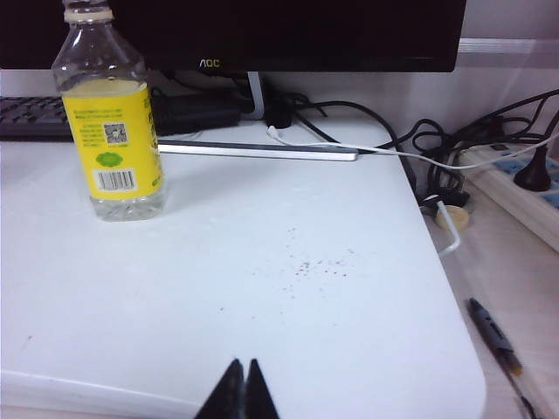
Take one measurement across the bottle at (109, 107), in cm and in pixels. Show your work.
Physical size ≈ 5.9 cm
Edge pixels: (68, 118), (148, 98)
Apparent size = √((148 - 68)² + (118 - 98)²) = 82 px
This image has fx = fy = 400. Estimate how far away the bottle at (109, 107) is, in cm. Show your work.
Depth = focal length × physical size / apparent size = 400 × 5.9 / 82 = 28.8 cm
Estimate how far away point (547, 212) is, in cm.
40.2
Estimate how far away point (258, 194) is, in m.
0.381
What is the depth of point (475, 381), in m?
0.206
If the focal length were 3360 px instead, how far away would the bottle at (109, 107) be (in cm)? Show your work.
Depth = focal length × physical size / apparent size = 3360 × 5.9 / 82 = 241.8 cm
